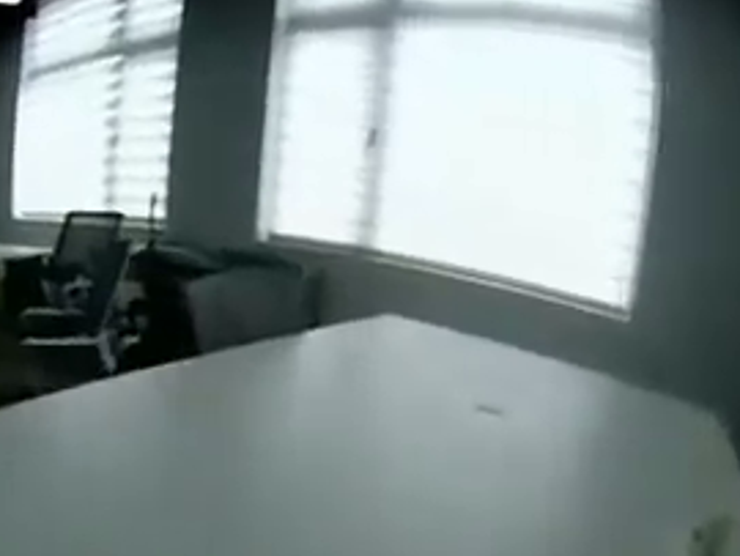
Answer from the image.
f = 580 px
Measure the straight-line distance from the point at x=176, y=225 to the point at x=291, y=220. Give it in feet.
2.5 feet.
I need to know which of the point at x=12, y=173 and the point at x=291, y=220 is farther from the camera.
The point at x=12, y=173.
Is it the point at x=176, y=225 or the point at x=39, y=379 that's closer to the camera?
The point at x=39, y=379.
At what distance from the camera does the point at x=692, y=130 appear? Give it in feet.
6.0 feet.
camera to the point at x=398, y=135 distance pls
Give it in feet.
8.3 feet.
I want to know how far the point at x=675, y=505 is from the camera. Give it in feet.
2.5 feet.
